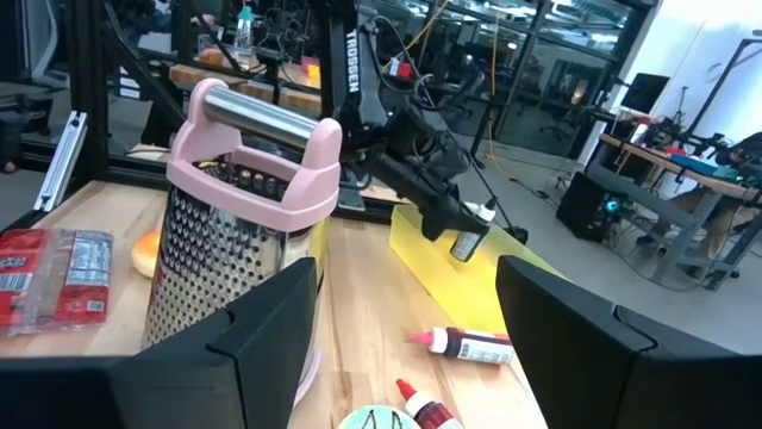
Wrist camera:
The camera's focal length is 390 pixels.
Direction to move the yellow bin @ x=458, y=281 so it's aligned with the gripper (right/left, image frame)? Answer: left
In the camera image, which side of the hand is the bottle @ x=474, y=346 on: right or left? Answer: right
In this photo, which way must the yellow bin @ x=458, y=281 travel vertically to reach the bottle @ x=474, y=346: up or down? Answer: down
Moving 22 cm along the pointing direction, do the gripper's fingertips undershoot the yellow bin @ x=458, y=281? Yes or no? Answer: yes
